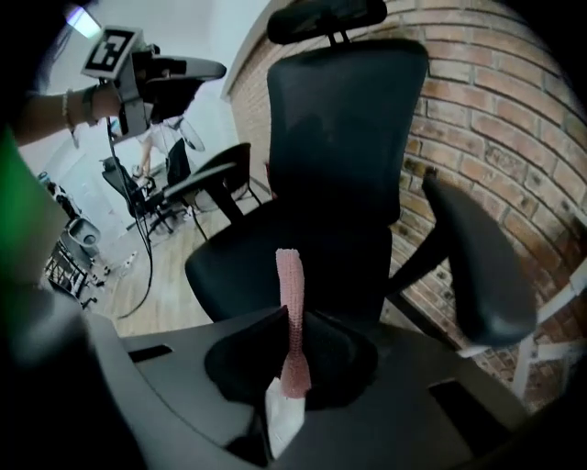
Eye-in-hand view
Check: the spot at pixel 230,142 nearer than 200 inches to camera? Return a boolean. True
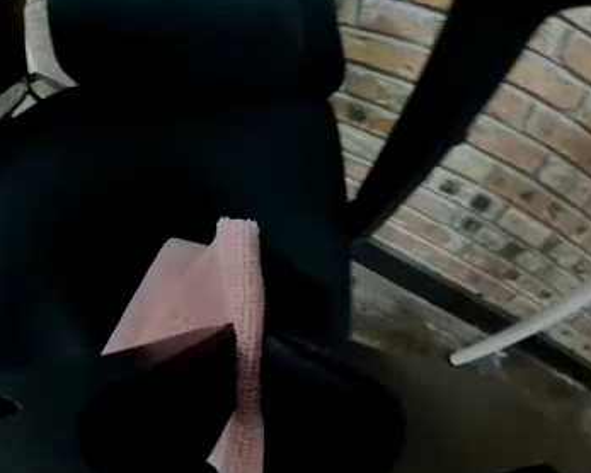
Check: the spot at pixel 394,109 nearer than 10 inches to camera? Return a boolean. False
